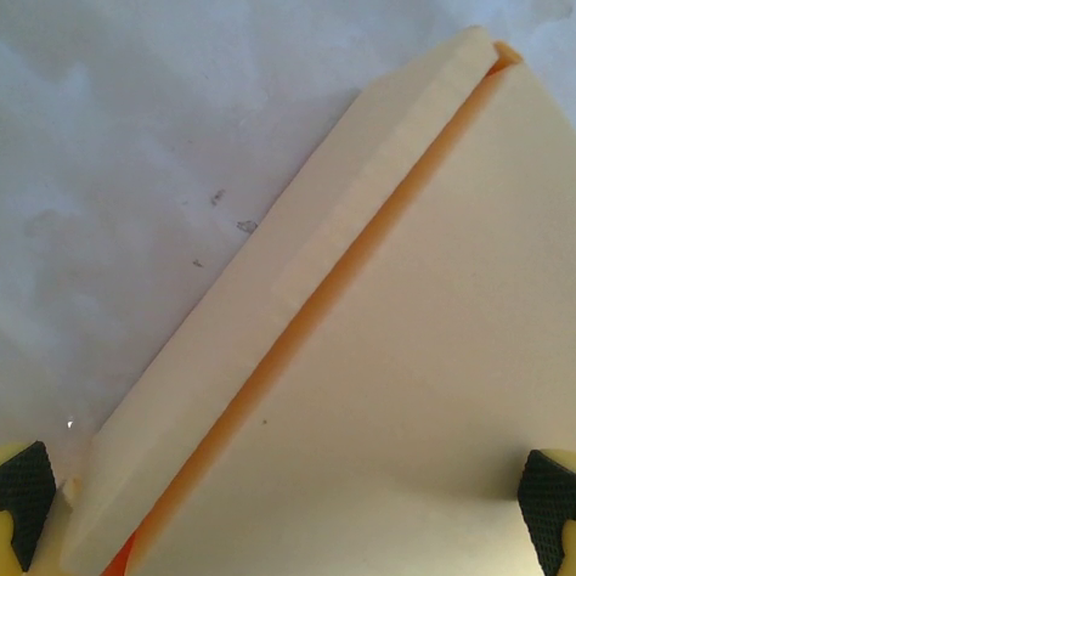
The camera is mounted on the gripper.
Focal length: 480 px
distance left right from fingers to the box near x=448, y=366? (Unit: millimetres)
28 right

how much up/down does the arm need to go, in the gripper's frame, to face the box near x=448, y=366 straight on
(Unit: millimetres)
25 up

